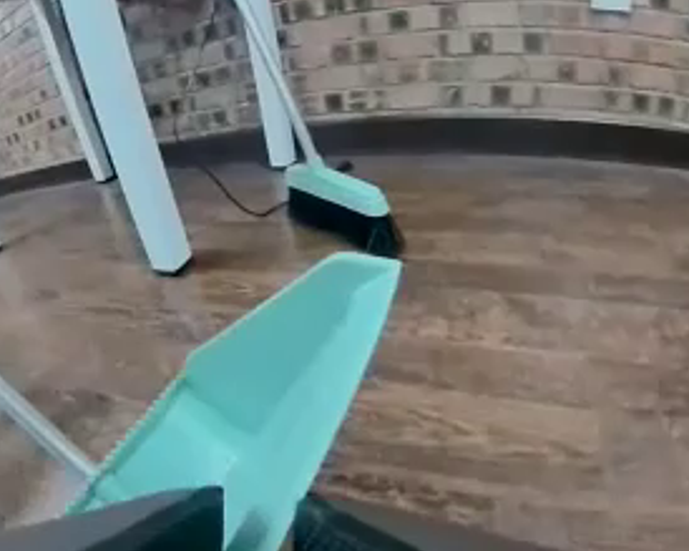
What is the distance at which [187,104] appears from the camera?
966 mm

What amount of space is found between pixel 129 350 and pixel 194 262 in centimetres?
20.3

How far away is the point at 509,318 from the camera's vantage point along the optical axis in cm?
41.0

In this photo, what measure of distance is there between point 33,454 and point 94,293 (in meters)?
0.313

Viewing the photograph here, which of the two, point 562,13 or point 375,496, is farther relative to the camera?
point 562,13

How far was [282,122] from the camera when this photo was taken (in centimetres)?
86.5

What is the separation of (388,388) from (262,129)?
0.828m

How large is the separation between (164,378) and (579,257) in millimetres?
549

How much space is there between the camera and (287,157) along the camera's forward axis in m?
0.908

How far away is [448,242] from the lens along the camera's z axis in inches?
21.73

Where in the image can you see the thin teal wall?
[267,376]

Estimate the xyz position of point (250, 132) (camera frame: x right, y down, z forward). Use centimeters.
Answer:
(-24.6, -39.4, 97.2)

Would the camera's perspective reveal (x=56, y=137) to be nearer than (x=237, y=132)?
No

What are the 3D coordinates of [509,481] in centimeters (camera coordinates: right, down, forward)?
(12.8, 15.0, 25.7)

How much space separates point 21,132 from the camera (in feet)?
3.723

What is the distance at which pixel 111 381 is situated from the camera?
36.7 centimetres

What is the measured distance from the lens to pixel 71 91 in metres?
0.921

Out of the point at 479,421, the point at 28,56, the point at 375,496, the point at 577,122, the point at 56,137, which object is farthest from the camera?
the point at 56,137
